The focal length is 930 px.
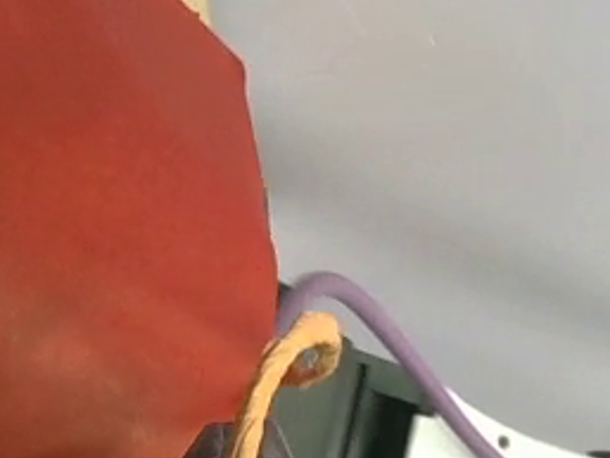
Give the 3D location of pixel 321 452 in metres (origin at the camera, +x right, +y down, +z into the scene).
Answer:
(0.005, 0.073, 0.300)

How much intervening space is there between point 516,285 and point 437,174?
0.130 metres

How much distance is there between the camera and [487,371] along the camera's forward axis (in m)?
0.911

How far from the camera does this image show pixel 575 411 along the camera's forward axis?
898 mm

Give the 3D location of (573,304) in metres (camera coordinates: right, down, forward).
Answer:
(0.243, 0.069, 0.837)

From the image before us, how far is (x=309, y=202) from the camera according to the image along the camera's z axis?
0.881 m

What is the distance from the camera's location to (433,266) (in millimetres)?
869

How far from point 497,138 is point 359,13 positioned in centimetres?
15.4

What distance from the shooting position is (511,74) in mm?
746

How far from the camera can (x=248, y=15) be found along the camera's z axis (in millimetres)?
796

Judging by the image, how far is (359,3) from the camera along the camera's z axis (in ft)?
2.491

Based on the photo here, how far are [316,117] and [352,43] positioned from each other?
80mm

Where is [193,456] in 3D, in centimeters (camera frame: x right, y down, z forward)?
(-1.5, 3.1, 12.3)

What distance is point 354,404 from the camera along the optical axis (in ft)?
1.021

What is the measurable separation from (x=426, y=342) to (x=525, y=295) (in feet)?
0.395

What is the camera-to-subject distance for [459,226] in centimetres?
83.7
